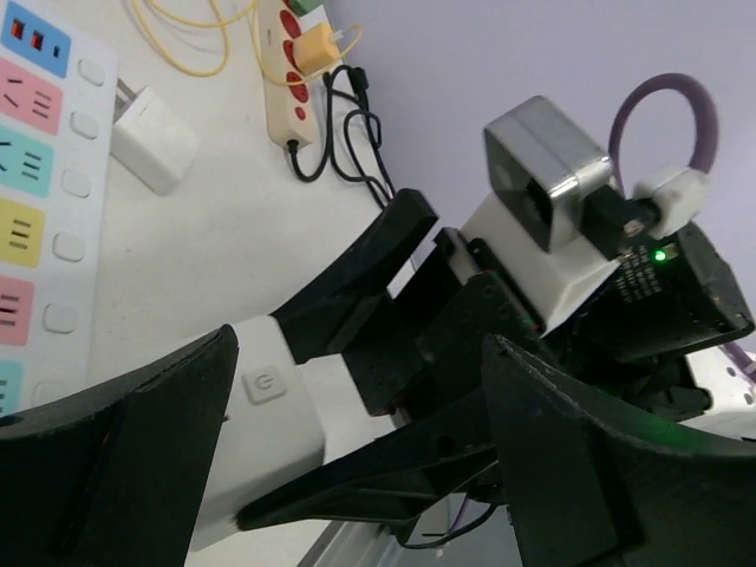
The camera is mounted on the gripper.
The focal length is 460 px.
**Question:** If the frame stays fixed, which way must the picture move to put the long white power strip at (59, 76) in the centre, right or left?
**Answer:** right

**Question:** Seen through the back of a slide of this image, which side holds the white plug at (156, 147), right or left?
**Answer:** right

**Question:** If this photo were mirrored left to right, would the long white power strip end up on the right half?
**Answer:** yes

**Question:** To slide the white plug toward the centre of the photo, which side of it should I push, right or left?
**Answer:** left

